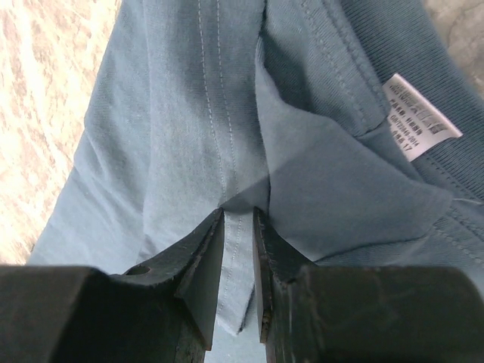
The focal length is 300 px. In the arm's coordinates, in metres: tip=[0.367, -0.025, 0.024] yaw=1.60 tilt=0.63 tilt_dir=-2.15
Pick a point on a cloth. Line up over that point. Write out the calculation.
Cloth: at (234, 105)
Where the gripper would land: (237, 216)
Error right in the image ≈ 0.001 m
Error up in the image ≈ 0.057 m
Image right, in the arm's axes = (cos(yaw), sin(yaw)) = (cos(1.60), sin(1.60)) = (-0.029, 1.000)
Image up, in the arm's axes = (-sin(yaw), cos(yaw)) = (-1.000, -0.029)
Move = error right · image right + error up · image up = 0.001 · (-0.029, 1.000) + 0.057 · (-1.000, -0.029) = (-0.057, -0.001) m
Goal = tip + move = (0.367, -0.025) + (-0.057, -0.001) = (0.310, -0.026) m
Length of the move = √((-0.057)² + (-0.001)²) = 0.057 m
Lined up already (within 0.02 m)? 0.057 ≥ 0.02, so no
